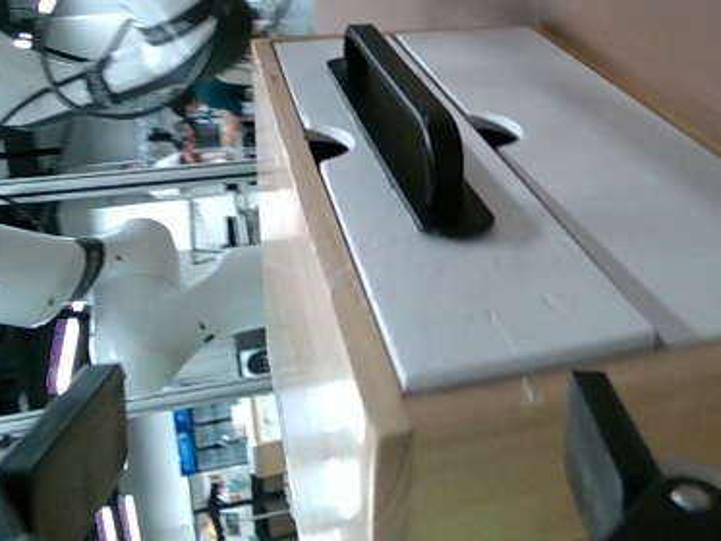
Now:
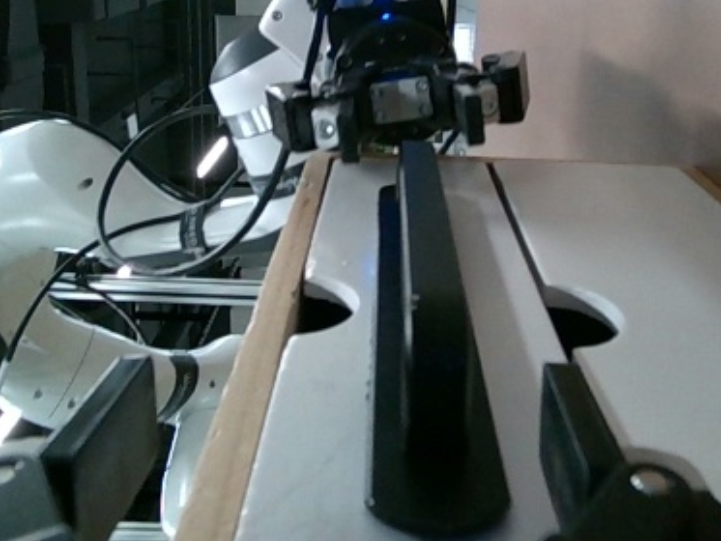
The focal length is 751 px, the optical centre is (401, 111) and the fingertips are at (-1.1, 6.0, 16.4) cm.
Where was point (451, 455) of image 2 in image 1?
[455, 202]
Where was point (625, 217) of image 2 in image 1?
[503, 65]
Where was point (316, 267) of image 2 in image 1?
[310, 120]
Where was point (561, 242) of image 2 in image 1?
[467, 86]
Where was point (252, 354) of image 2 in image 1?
[301, 174]
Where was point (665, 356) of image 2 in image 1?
[551, 145]
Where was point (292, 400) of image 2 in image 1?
[344, 193]
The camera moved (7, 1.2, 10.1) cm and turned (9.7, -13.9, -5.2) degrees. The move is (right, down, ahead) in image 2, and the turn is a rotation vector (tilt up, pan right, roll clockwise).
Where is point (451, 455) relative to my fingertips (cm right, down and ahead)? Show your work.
Match in image 1: (455, 202)
Lens distortion: small
Without the rotation = (455, 202) rotated by (-9.7, 13.9, 5.2) degrees = (636, 357)
Disparity in x = 636 - 451 = 185 px
Pixels from centre = 636 - 401 = 235 px
Depth = (focal length * move right - pixels from centre * move ahead) / disparity = (751 * 7 - 235 * 10.1) / 185 = (5257 - 2373.5) / 185 = 2883.5 / 185 = 15.6 cm
Right of the camera = (x - centre x) * depth / focal length = (451 - 401) * 15.6 / 751 = 1.0 cm
Down from the camera = (y - centre y) * depth / focal length = (455 - 111) * 15.6 / 751 = 7.1 cm
From the fingertips = (right, down, depth) - fingertips = (1.0, 7.1, 15.6) - (-1.1, 6.0, 16.4) = (2.1, 1.1, -0.8) cm
Would the fingertips close on that exact spot? maybe
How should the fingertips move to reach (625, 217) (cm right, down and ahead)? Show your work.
Match in image 1: (503, 65)
Lens distortion: small
Without the rotation = (503, 65) rotated by (-9.7, 13.9, 5.2) degrees = (698, 213)
Disparity in x = 698 - 625 = 73 px
Pixels from centre = 698 - 401 = 297 px
Depth = (focal length * move right - pixels from centre * move ahead) / disparity = (751 * 7 - 297 * 10.1) / 73 = (5257 - 2999.7) / 73 = 2257.3 / 73 = 30.9 cm
Right of the camera = (x - centre x) * depth / focal length = (625 - 401) * 30.9 / 751 = 9.2 cm
Down from the camera = (y - centre y) * depth / focal length = (217 - 111) * 30.9 / 751 = 4.4 cm
From the fingertips = (right, down, depth) - fingertips = (9.2, 4.4, 30.9) - (-1.1, 6.0, 16.4) = (10.3, -1.6, 14.5) cm
Would the fingertips close on that exact spot? no
